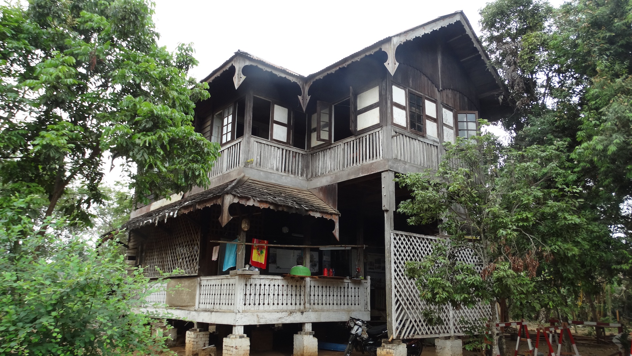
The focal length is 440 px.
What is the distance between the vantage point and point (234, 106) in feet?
42.1

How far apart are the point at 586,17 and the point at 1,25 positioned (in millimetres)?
12009

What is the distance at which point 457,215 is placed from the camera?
844 cm

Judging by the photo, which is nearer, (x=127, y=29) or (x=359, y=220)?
(x=127, y=29)

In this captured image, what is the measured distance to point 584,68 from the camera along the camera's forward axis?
34.7 ft

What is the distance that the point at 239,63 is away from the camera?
11055mm

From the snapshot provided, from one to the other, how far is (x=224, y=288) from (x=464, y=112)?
8509 mm

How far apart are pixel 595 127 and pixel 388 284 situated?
211 inches

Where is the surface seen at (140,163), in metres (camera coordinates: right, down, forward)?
(-3.29, -0.28, 8.32)

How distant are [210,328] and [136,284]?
9.43 metres

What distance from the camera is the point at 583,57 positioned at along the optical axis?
34.4 feet

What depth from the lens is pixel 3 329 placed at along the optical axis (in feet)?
13.6

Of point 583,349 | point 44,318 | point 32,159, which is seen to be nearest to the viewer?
point 44,318

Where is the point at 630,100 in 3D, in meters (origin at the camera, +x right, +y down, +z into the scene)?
(5.88, -1.45, 8.29)

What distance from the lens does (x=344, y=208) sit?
46.3ft

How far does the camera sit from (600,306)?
1975cm

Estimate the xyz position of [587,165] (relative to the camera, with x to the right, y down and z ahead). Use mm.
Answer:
(5570, -261, 9109)

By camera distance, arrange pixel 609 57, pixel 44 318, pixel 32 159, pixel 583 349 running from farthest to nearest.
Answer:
pixel 583 349, pixel 609 57, pixel 32 159, pixel 44 318

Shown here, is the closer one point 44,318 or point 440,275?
point 44,318

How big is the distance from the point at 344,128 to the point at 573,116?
6.38 metres

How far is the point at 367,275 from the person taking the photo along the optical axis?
48.1ft

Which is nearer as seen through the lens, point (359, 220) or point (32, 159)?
point (32, 159)

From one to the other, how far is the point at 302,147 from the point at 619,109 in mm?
7988
